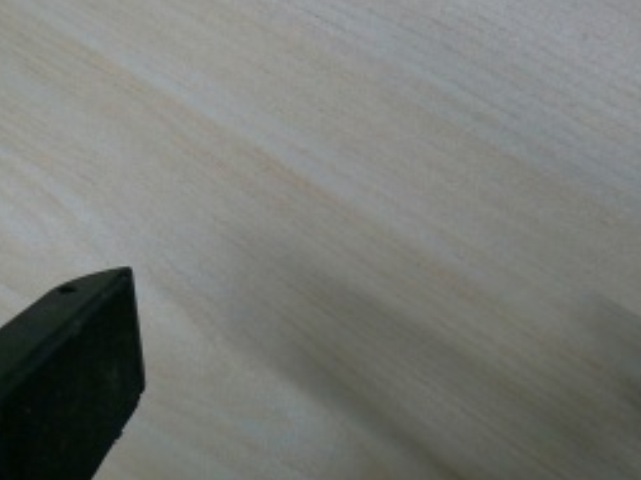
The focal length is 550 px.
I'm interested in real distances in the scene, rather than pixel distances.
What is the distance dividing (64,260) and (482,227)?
0.099m

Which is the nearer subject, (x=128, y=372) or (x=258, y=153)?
(x=128, y=372)

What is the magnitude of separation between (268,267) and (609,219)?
7.1 centimetres

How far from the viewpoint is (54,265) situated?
13.7 centimetres

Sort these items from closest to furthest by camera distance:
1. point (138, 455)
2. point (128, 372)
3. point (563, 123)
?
point (128, 372)
point (563, 123)
point (138, 455)

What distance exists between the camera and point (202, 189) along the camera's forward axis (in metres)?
0.128

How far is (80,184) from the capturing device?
136mm

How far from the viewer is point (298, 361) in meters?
0.121

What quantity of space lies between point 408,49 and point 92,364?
86mm

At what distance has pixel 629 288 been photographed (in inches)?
4.15

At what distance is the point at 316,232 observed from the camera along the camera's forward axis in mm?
121

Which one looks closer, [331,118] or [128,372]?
[128,372]

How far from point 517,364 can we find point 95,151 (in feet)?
0.354

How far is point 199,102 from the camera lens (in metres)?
0.129

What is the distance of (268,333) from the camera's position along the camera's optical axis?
0.404 feet

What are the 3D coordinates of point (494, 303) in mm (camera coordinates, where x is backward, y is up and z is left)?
(-112, -13, -36)

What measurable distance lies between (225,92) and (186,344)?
0.058m

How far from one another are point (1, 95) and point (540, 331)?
14.0cm

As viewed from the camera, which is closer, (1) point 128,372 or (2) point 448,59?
(1) point 128,372

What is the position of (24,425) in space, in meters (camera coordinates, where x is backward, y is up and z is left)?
(-0.063, -0.021, 0.033)

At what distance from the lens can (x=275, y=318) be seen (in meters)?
0.123

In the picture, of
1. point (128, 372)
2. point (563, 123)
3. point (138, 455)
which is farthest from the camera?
point (138, 455)

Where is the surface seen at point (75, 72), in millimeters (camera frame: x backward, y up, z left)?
(-137, 41, 59)
